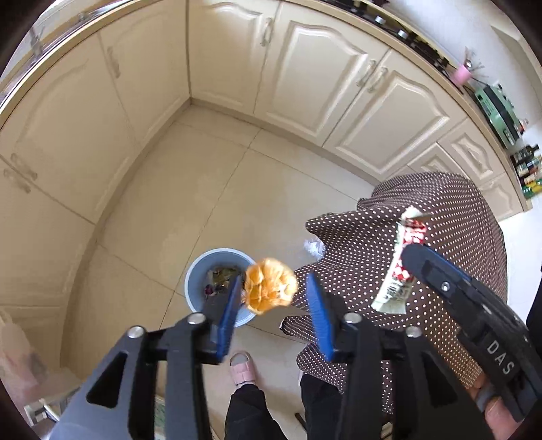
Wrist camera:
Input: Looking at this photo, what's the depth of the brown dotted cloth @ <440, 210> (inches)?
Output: 11 inches.
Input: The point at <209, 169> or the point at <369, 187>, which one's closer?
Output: The point at <209, 169>.
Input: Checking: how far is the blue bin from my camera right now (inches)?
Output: 25 inches.
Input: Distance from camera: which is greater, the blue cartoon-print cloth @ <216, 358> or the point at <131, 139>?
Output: Blue cartoon-print cloth not found.
